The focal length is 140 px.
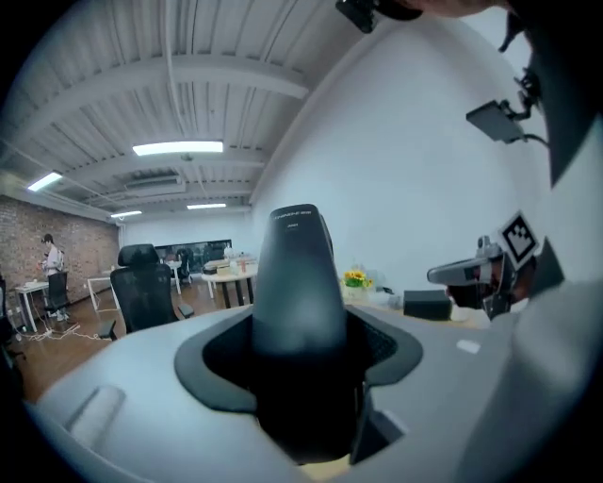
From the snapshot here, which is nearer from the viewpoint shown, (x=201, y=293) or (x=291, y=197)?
(x=291, y=197)

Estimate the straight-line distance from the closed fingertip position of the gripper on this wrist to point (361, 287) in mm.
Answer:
778

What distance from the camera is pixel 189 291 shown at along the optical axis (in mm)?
3035

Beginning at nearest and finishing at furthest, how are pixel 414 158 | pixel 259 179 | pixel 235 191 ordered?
pixel 414 158
pixel 259 179
pixel 235 191

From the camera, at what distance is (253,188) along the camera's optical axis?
3993 millimetres

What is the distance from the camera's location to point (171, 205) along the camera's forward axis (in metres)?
3.50

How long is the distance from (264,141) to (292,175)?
1.18 meters

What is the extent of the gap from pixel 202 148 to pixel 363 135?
1805mm

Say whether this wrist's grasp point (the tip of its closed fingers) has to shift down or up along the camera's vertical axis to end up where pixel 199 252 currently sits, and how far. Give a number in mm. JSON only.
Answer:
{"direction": "down", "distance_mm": 345}

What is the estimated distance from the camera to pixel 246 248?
15.645 ft

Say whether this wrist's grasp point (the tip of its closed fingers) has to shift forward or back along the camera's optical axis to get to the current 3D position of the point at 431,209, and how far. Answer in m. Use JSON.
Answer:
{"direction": "forward", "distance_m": 0.465}

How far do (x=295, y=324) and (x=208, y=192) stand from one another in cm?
466.2

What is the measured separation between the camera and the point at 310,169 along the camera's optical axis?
5.066 ft

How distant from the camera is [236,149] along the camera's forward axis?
7.778 feet

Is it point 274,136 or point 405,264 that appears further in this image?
point 274,136

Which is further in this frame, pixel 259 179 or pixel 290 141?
pixel 259 179

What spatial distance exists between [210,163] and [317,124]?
2.15m

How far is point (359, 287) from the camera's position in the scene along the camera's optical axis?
2.574 feet

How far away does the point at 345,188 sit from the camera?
1122 millimetres

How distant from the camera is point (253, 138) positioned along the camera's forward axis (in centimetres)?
219.7

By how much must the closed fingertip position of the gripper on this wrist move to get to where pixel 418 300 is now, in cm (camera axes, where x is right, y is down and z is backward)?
(48.2, 19.9, -36.3)

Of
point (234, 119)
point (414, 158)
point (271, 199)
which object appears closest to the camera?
point (414, 158)

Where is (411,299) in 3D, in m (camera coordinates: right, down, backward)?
(0.466, 0.253, -0.494)

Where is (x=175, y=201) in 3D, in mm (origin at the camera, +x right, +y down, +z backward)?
(-4011, -1238, -3560)

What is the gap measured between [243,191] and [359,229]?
4.06 metres

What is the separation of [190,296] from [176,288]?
1.12 m

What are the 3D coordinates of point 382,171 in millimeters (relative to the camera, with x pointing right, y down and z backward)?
(526, -450, -799)
